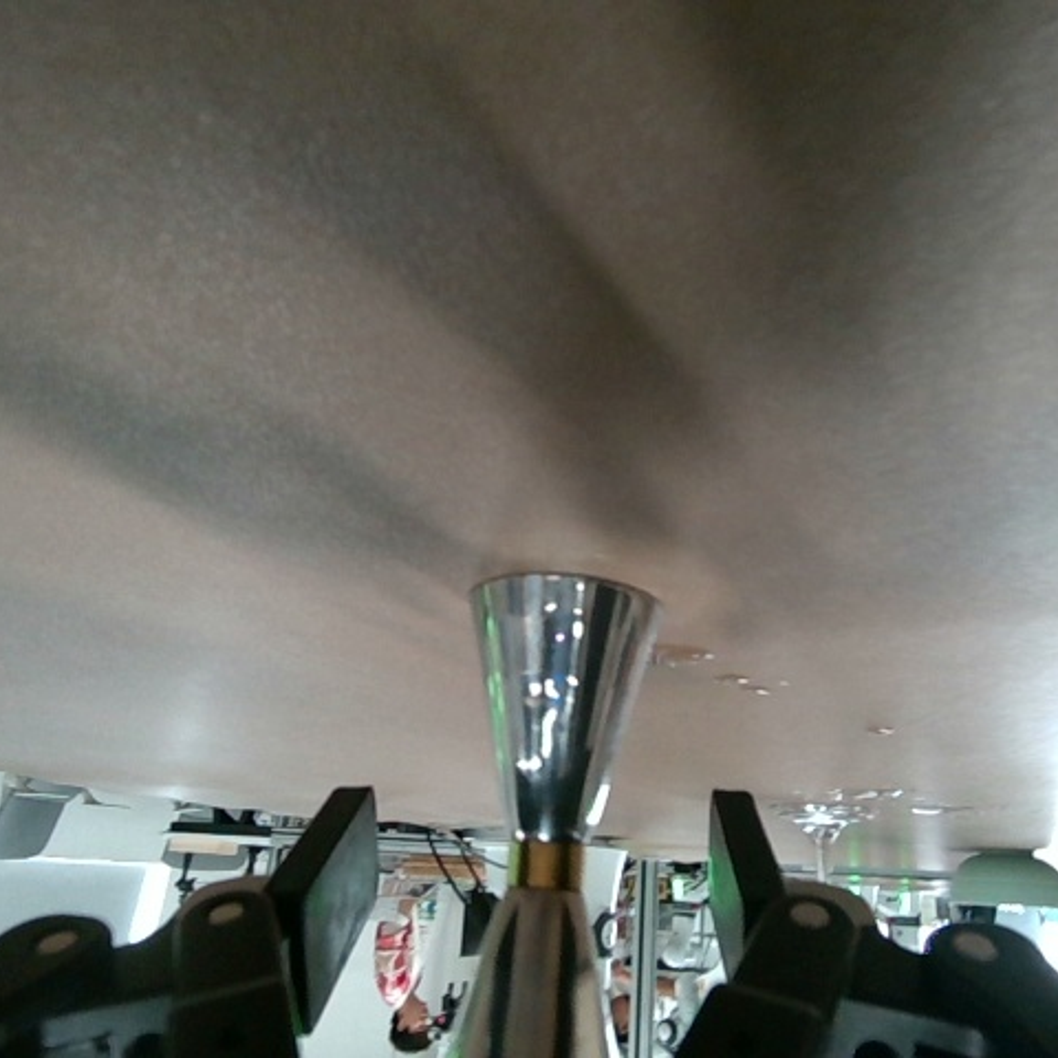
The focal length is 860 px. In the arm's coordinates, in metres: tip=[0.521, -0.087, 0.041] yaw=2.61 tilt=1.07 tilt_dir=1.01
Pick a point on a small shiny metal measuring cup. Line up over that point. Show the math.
Small shiny metal measuring cup: at (560, 673)
Spot straight below the gripper: (539, 861)
Error right in the picture: about 0.004 m
Error up in the picture: about 0.015 m
Picture right, in the arm's axes = (cos(yaw), sin(yaw)) = (cos(2.61), sin(2.61)) = (-0.862, 0.507)
Picture up, in the arm's axes = (-sin(yaw), cos(yaw)) = (-0.507, -0.862)
Move = error right * picture right + error up * picture up = 0.004 * (-0.862, 0.507) + 0.015 * (-0.507, -0.862) = (-0.011, -0.011) m
New position = tip + move = (0.521, -0.087) + (-0.011, -0.011) = (0.510, -0.098) m
Distance to move = sqrt((-0.011)^2 + (-0.011)^2) = 0.016 m
Lined up already (within 0.02 m)? 0.016 < 0.02, so yes
